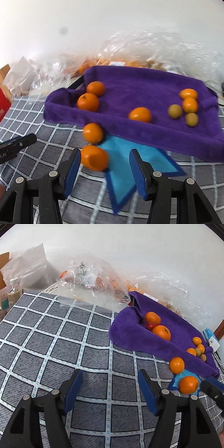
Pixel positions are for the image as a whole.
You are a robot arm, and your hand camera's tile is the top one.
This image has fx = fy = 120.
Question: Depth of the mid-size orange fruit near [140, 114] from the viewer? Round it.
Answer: 18 cm

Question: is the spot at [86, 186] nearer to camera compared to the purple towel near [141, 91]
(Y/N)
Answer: Y

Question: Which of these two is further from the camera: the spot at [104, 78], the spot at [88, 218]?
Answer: The spot at [104, 78]

